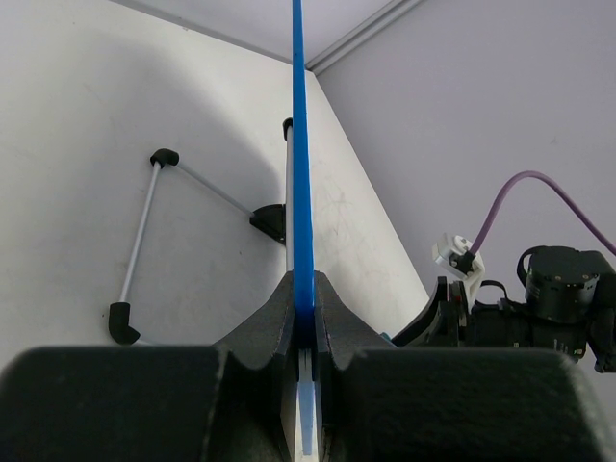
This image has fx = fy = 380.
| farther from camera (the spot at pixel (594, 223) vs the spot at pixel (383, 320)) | The spot at pixel (594, 223) |
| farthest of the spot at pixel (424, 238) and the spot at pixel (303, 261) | The spot at pixel (424, 238) |
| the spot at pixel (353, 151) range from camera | 78.8 cm |
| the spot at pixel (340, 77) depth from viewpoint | 81.4 cm |
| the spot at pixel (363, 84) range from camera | 79.9 cm |
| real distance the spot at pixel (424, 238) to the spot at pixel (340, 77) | 39.4 cm |
